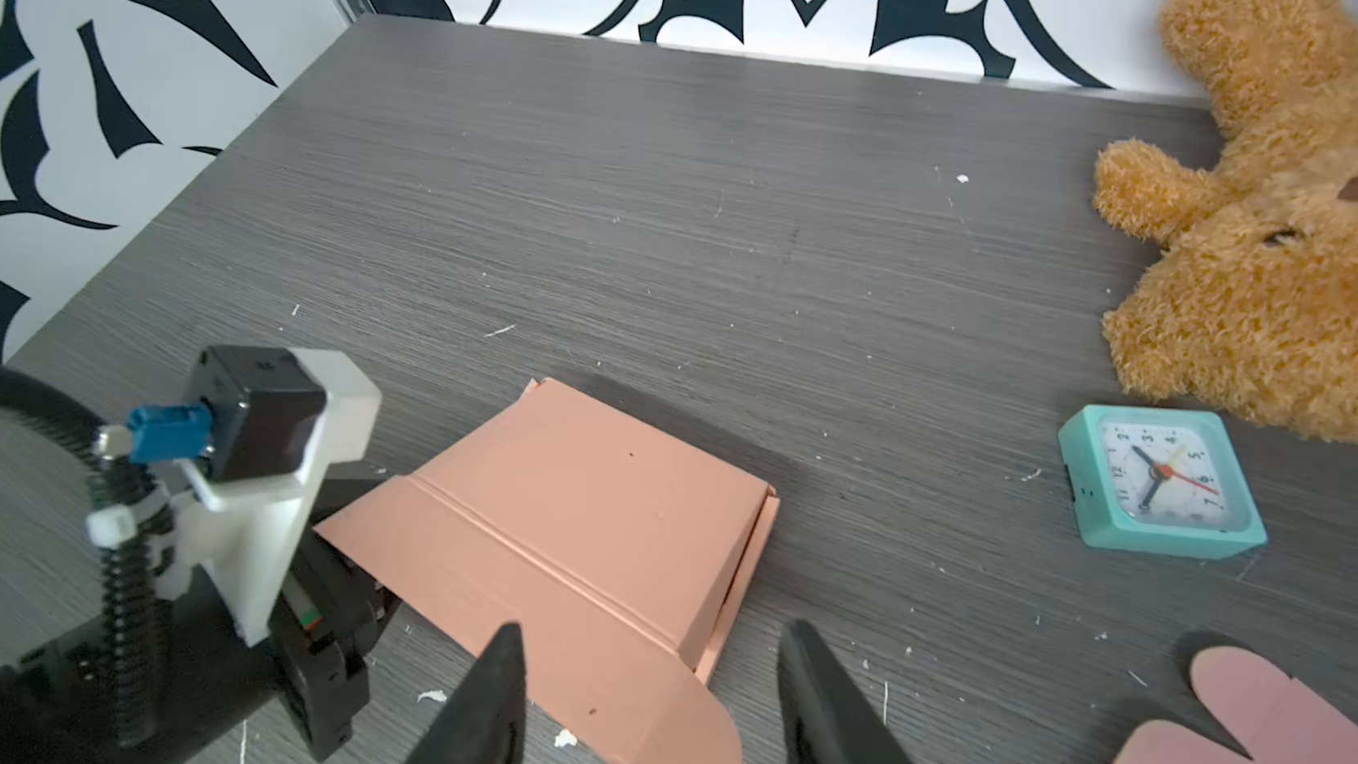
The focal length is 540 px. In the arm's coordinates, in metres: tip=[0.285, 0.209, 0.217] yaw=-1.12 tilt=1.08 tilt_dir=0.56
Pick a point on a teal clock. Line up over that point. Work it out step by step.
Teal clock: at (1158, 480)
Spot straight below the gripper: (737, 706)
Offset right in the picture ≈ 0.206 m
Offset up in the picture ≈ 0.079 m
Picture right, in the arm's axes = (cos(yaw), sin(yaw)) = (cos(-1.12), sin(-1.12)) = (0.436, -0.900)
Picture up, in the arm's axes = (-sin(yaw), cos(yaw)) = (0.900, 0.436)
Move = offset right × picture right + offset up × picture up = 0.206 × (0.436, -0.900) + 0.079 × (0.900, 0.436) = (0.161, -0.151) m
New position = tip + move = (0.285, 0.209) + (0.161, -0.151) = (0.446, 0.058) m
Length of the move = √(0.161² + (-0.151)²) = 0.221 m
Lined up to begin with (within 0.02 m)? 0.221 ≥ 0.02, so no
